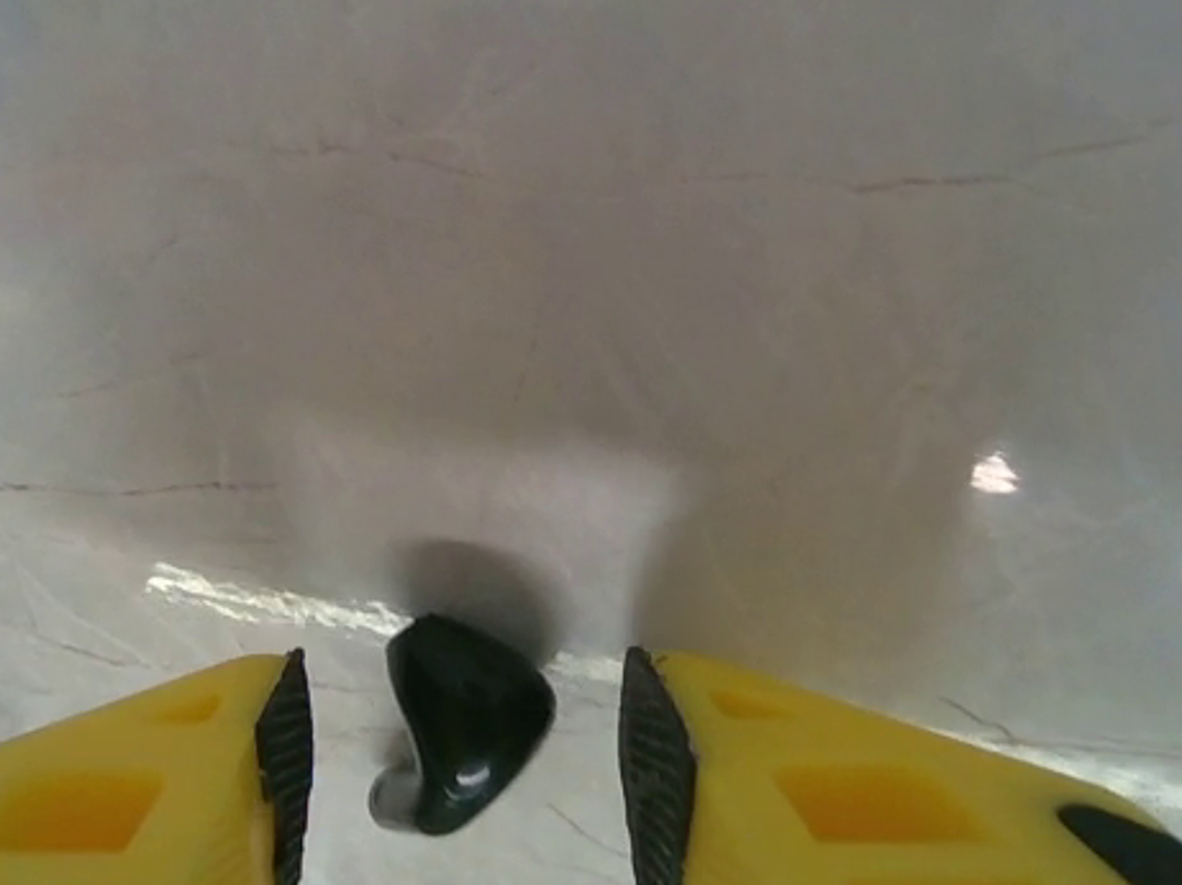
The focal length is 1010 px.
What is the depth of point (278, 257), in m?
0.082
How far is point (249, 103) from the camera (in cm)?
7.6
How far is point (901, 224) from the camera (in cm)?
6.9
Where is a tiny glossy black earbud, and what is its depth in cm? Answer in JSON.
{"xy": [478, 706], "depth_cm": 9.0}
